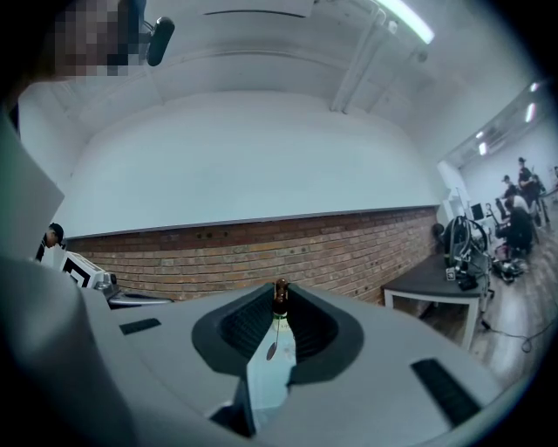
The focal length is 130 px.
From where this photo was taken, how far away is the spot at pixel column 184, row 225?
a: 46.2 cm
b: 72.2 cm
b
Estimate depth: the spot at pixel column 283, row 263.
a: 173.8 cm
b: 86.9 cm
c: 43.5 cm
b
Which is nearer in depth, the spot at pixel column 267, row 203 or the spot at pixel column 254, row 127?
a: the spot at pixel column 254, row 127
b: the spot at pixel column 267, row 203
b
Camera-to-spot at pixel column 228, row 167 range?
a: 27.9 cm
b: 85.2 cm
c: 48.8 cm
b
Could you estimate how far the spot at pixel column 220, row 223 is from the camera?
a: 50.5 cm
b: 78.4 cm
c: 188.4 cm
d: 121.5 cm
b
What's the distance to the spot at pixel column 213, row 181 from the camera position?
a: 45.8 cm
b: 26.0 cm
c: 80.7 cm
c
